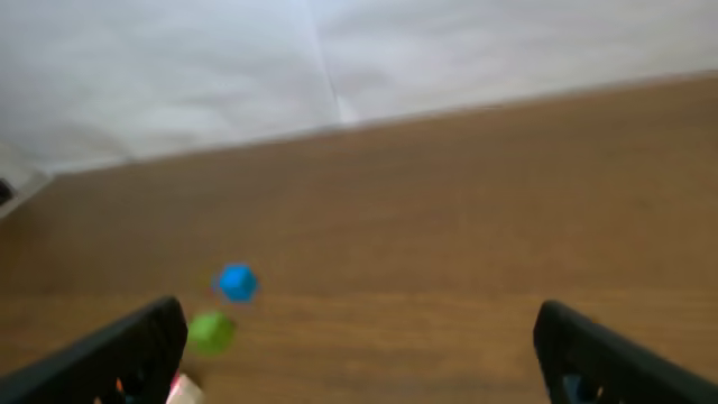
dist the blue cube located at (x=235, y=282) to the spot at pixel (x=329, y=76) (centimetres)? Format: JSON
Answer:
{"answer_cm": 40.1}
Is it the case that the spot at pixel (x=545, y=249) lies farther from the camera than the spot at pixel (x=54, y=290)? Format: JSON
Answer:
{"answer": false}
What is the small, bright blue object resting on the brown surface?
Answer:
A blue cube
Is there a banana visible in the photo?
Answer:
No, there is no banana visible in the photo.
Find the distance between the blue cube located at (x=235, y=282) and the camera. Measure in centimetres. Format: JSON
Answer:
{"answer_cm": 37.2}
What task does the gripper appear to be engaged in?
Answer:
The gripper appears to be approaching small coloured objects on a wooden surface, possibly to pick one up.
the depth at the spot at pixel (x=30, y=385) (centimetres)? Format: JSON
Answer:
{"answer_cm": 6.0}
